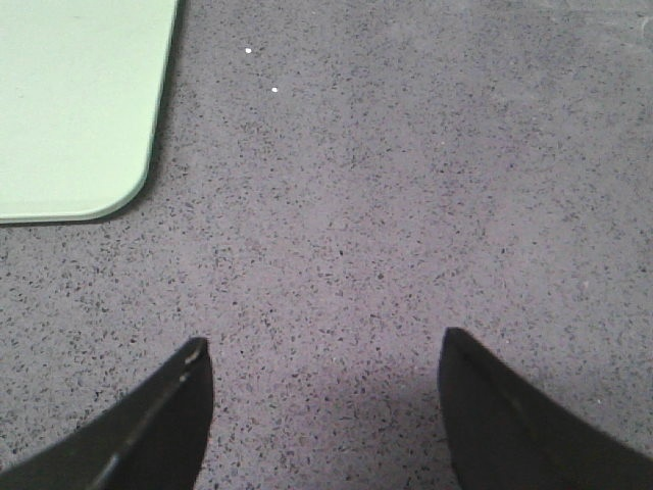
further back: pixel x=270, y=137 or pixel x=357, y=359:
pixel x=270, y=137
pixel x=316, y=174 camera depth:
322 mm
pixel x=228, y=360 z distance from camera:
258 mm
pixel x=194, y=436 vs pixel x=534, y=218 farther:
pixel x=534, y=218
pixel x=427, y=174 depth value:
321 mm
